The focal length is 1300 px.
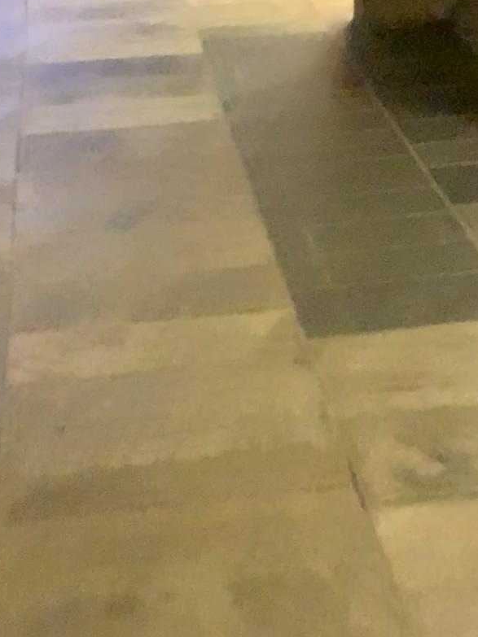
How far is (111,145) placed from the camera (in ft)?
11.7

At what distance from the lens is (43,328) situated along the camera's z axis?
8.88 ft

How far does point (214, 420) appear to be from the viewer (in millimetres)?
2410

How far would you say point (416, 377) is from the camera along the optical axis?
2512 mm

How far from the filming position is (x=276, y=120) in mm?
3677

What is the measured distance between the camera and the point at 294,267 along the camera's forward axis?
290cm

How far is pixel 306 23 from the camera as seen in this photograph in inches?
175

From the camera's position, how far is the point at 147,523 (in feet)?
7.09

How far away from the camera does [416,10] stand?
4.35 metres
